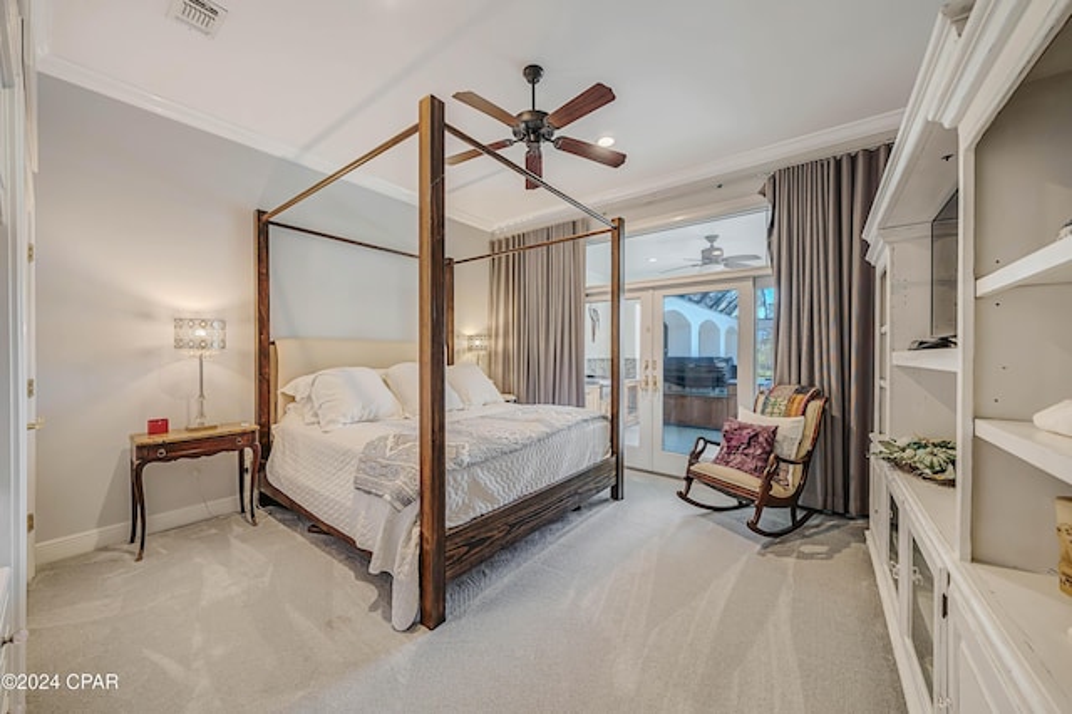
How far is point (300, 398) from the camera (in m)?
3.160
